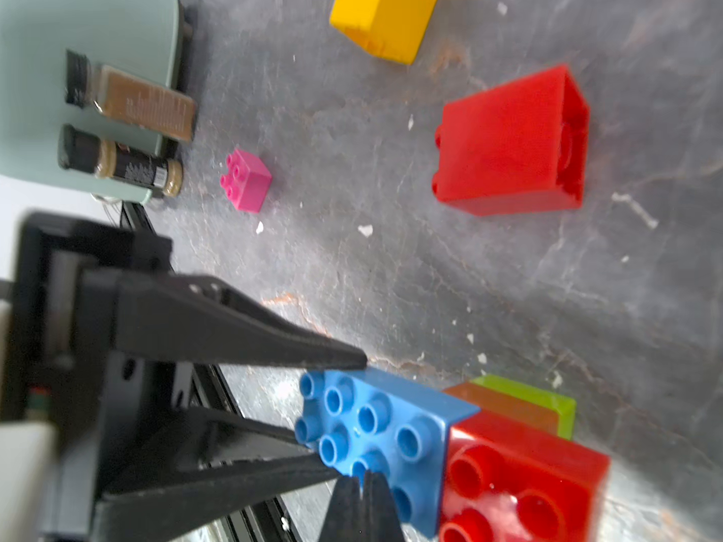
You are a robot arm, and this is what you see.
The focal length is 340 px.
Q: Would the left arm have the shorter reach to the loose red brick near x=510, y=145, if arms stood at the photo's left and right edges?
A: no
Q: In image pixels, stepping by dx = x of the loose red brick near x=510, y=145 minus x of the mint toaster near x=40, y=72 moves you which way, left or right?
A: right
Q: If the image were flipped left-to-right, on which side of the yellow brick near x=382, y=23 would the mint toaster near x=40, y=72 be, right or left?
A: right
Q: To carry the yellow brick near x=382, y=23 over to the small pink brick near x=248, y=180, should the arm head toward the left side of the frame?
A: yes
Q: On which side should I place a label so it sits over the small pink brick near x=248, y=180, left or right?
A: left
